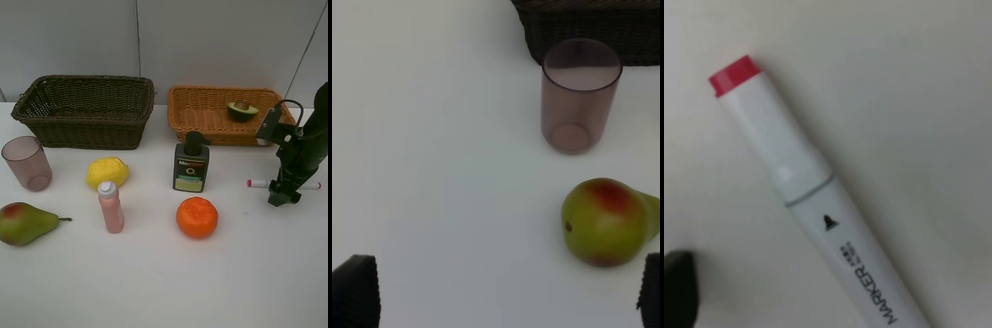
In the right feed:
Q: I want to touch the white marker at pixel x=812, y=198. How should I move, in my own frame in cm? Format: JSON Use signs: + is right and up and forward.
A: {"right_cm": -1.3, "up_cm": 2.6, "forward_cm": -0.3}
